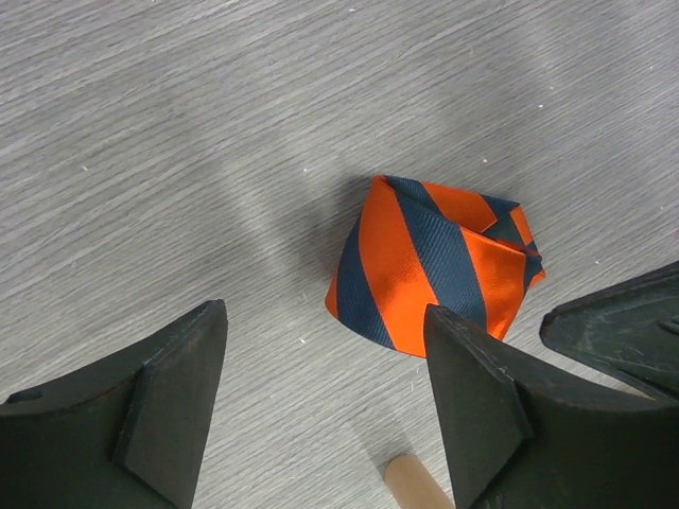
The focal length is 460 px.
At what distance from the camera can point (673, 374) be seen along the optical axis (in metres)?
0.15

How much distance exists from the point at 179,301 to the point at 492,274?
5.56 inches

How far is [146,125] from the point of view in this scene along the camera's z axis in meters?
0.20

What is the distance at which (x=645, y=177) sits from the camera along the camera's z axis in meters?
0.28

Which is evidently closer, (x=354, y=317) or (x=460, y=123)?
(x=354, y=317)

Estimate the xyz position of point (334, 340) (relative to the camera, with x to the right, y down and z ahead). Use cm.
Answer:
(-0.3, 4.5, 24.1)

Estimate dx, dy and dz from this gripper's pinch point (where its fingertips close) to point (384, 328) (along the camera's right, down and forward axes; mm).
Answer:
(24, 11, 38)

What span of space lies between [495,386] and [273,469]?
0.624ft

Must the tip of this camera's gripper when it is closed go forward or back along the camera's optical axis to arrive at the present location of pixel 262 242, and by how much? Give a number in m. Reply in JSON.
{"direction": "forward", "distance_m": 0.072}

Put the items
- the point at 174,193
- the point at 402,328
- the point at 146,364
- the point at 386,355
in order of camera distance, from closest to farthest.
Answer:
the point at 146,364, the point at 402,328, the point at 174,193, the point at 386,355

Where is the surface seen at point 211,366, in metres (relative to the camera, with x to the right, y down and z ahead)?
(-0.038, 0.034, 0.136)

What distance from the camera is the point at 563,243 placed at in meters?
0.27

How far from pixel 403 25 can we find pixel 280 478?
0.24 m

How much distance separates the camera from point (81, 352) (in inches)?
8.10

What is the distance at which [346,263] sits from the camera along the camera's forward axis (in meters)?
0.20

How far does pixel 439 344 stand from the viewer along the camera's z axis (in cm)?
13.2

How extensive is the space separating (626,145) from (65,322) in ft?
1.04

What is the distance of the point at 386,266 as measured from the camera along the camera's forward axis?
18.5 cm

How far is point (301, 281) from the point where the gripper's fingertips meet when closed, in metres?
0.08

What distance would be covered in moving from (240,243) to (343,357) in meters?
0.08

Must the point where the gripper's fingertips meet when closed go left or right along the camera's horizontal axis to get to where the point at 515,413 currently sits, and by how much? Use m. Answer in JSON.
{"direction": "right", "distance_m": 0.036}

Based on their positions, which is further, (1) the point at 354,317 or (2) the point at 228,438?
(2) the point at 228,438

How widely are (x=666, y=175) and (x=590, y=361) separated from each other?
193mm

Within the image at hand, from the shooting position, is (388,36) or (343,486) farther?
(343,486)

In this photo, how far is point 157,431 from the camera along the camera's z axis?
93mm

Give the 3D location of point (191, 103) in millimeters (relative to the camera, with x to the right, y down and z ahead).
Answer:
(-66, -67, 203)

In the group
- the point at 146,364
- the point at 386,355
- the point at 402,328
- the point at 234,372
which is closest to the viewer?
the point at 146,364
